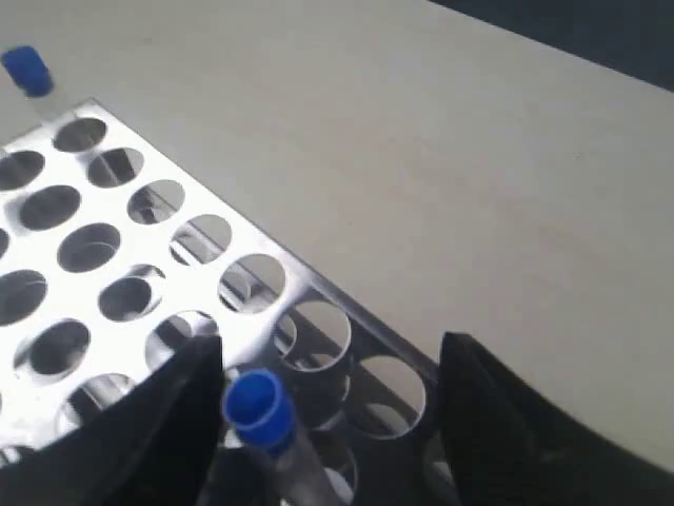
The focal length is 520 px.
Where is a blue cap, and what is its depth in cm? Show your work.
Location: (256, 406)
Edges: (240, 376), (279, 449)
Apparent size = √((279 - 240)² + (449 - 376)²) = 83 px
Actual size ≈ 1.6 cm
Depth = focal length × actual size / apparent size = 520 × 1.6 / 83 = 10.0 cm
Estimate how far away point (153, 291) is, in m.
0.16
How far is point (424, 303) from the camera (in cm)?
25.2
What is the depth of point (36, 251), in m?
0.17
